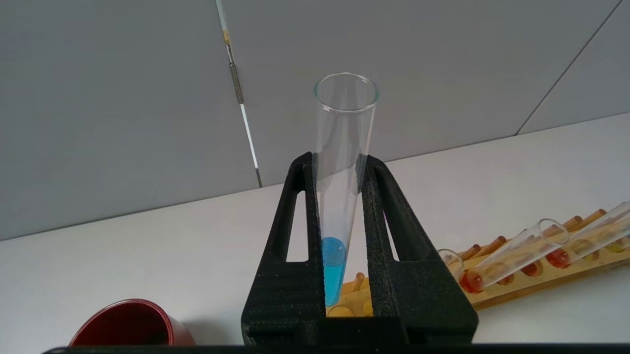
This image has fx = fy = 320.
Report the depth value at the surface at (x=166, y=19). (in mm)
Close to 234 mm.

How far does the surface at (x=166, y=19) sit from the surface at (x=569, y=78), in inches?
18.8 in

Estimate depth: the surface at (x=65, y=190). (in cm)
35.3 cm from the camera.

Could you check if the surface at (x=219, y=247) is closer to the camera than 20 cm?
No.

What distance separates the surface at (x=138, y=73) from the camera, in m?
0.262 m or so.

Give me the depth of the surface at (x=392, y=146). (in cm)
Roughly 43.5 cm.

